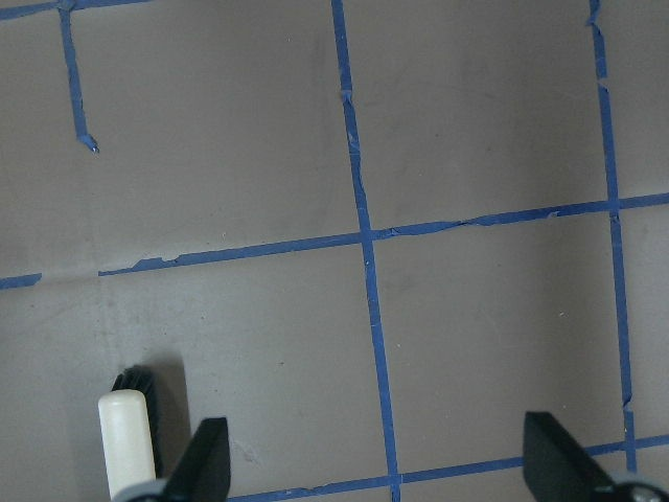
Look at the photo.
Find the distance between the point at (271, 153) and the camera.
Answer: 17.6 inches
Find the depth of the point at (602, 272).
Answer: 18.4 inches
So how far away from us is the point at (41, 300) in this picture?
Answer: 17.7 inches
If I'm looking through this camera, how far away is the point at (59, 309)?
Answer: 17.7 inches
